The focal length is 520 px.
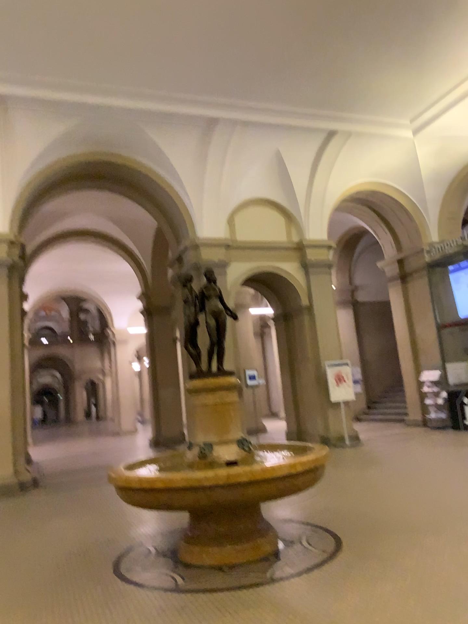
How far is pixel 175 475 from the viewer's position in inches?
146

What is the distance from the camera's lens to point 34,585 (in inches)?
152

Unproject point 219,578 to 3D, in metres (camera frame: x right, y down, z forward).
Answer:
(-0.10, 2.01, 3.82)

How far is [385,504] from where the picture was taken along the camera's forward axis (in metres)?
4.72

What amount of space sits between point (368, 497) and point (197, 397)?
193 centimetres

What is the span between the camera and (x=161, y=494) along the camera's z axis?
12.4ft

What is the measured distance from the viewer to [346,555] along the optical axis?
12.8ft

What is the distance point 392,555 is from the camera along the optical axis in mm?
3811

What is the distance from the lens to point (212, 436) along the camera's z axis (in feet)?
15.3

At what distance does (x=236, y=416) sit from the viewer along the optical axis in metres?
4.72

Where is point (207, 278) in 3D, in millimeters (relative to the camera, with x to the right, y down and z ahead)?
(-242, -258, 4875)

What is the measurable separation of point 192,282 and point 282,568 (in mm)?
2493

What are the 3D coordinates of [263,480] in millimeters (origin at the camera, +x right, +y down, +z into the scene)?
(221, 1276, 3777)

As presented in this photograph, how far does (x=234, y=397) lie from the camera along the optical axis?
4695 millimetres
